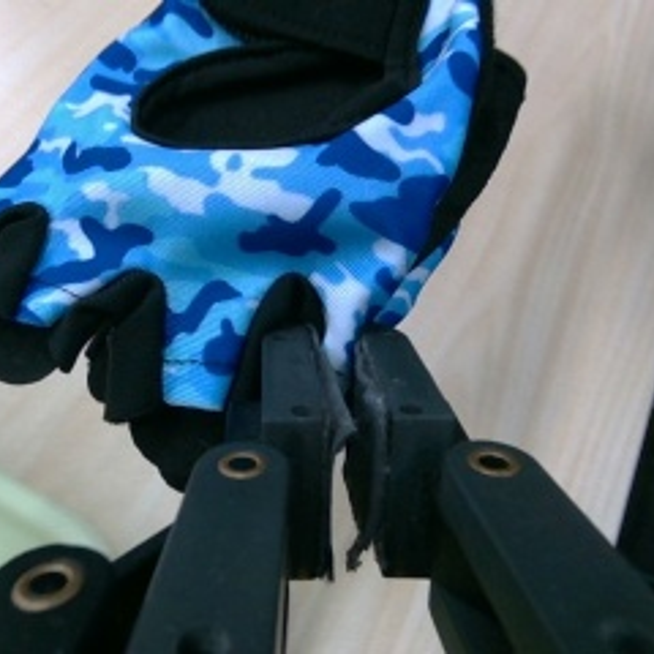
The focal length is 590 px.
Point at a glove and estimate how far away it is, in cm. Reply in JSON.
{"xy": [238, 192], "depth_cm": 8.6}
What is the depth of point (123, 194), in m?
0.088
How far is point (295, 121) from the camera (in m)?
0.097
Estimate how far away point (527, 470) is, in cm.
6.5
